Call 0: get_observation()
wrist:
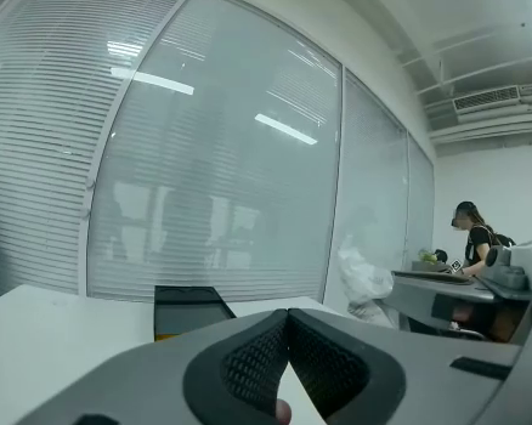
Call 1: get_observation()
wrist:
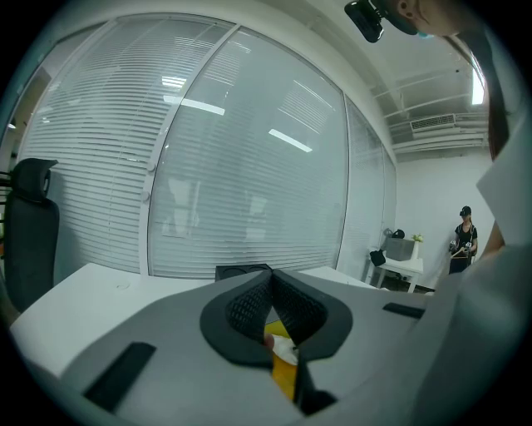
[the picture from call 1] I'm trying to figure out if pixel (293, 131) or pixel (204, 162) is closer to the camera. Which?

pixel (204, 162)

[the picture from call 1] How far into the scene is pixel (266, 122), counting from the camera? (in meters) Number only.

0.510

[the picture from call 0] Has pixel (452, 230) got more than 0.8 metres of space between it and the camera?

yep

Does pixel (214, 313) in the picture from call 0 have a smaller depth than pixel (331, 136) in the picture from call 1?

yep

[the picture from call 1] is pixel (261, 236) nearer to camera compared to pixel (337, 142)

yep

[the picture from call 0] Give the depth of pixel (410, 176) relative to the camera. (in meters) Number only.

1.498

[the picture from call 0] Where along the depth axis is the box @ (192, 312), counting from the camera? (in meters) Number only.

0.440

